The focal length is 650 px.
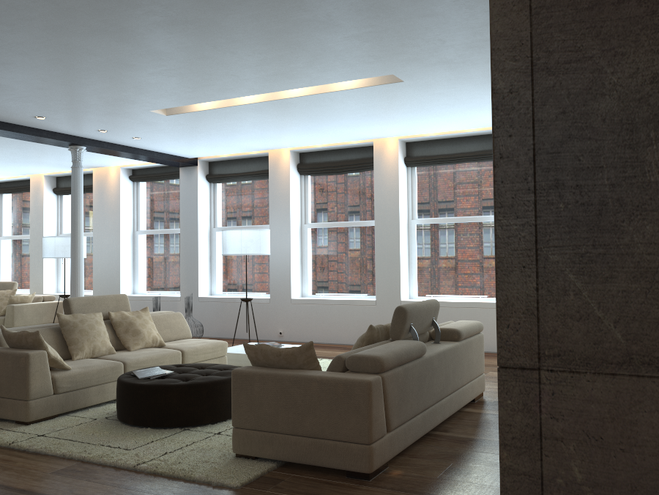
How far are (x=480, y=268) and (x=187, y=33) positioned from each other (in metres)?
5.62

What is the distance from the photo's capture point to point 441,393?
490 centimetres

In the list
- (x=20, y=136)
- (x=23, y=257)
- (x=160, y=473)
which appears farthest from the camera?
(x=23, y=257)

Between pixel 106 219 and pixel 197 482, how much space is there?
29.7ft

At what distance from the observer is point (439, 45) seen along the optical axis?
17.0 ft

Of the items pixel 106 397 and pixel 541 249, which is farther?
pixel 106 397

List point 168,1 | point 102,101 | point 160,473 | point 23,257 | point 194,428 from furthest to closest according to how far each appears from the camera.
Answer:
point 23,257 → point 102,101 → point 194,428 → point 168,1 → point 160,473

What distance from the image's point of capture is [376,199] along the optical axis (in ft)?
31.1

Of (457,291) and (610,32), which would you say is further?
(457,291)

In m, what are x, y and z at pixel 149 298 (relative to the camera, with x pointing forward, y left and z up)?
(11.56, 3.16, -0.89)

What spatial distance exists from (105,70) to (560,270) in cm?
524

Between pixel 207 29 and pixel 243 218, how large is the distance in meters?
6.40

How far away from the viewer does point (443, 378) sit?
4.95m

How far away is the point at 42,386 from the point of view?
5298mm

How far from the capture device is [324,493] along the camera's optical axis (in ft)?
11.9

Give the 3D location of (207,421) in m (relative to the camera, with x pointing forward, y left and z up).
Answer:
(5.07, 0.94, -1.34)

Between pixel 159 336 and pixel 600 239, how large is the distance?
6.06m

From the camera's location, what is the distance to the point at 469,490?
11.9 feet

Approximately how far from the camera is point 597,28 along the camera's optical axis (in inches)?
59.4

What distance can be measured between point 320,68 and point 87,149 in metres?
4.88

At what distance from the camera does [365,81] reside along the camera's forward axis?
6446 mm

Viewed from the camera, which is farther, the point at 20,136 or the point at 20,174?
the point at 20,174

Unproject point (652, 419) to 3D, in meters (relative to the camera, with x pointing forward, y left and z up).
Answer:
(1.45, -0.73, -0.39)
